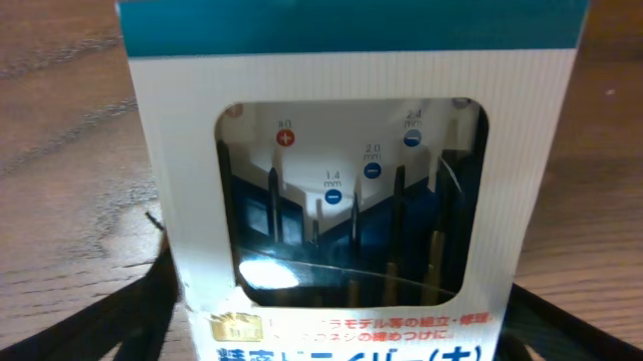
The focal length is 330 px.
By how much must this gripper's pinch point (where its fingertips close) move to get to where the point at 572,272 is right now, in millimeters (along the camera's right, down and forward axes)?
(76, -7, 1)

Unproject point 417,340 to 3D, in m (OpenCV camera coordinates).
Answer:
(0.023, 0.037, 0.074)

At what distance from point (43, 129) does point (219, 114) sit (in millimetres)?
53

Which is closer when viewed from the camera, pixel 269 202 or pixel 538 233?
pixel 269 202

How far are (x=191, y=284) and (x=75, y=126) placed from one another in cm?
4.7

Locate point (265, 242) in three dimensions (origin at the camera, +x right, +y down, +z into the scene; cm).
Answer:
(-1.1, 1.3, 6.8)

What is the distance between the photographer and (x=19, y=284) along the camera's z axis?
3.68 inches

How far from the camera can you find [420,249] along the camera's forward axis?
69 mm

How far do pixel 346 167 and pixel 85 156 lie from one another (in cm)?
6.5

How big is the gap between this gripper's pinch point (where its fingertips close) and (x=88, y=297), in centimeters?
6.8

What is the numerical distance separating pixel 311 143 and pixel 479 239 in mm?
39

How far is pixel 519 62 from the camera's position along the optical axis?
52 mm

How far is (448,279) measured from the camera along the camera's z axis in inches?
2.74

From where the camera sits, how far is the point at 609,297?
0.329 feet

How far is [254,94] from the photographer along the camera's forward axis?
5.4 centimetres

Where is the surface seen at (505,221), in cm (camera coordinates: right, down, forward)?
(3.7, 0.8, 6.4)

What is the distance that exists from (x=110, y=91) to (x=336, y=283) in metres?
0.067

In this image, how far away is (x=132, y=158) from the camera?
0.263ft

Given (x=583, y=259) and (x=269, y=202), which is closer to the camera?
(x=269, y=202)

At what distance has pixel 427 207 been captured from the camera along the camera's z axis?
6.7 cm

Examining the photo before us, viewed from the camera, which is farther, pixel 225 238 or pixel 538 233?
pixel 538 233

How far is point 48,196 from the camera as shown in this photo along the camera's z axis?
0.083 metres

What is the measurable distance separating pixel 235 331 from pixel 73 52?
2.80 inches

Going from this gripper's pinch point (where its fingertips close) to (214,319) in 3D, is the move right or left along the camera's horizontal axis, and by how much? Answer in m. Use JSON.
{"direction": "left", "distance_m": 0.023}
